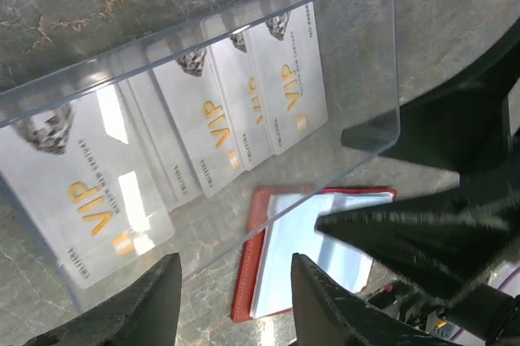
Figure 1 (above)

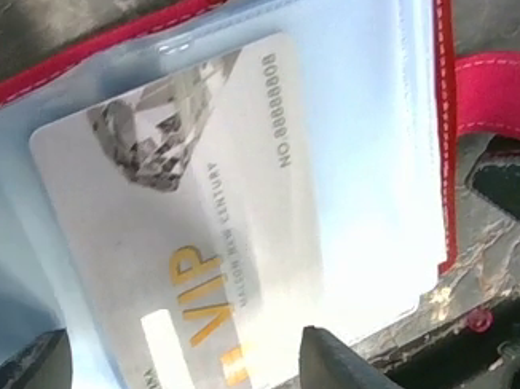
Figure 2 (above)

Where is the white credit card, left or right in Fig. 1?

left

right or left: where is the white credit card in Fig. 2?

left

